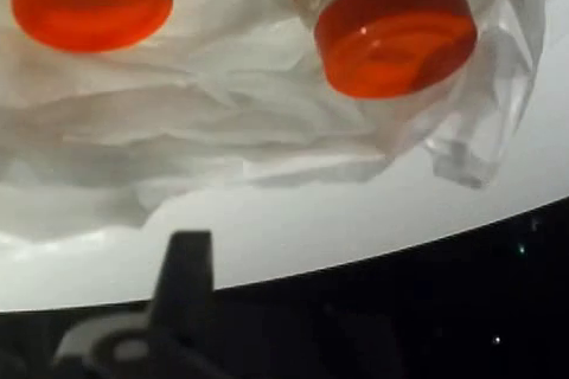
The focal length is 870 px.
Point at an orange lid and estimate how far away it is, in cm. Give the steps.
Location: (394, 33)
Edge pixels: (322, 59), (470, 9)
Size in the image = sqrt((470 - 322)^2 + (59 - 9)^2) = 156 px
True size: about 4.3 cm
Distance from the camera = focal length * true size / size in the image = 870 * 4.3 / 156 = 24.0 cm
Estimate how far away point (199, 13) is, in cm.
32.6
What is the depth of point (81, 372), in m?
0.11
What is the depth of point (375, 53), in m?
0.24
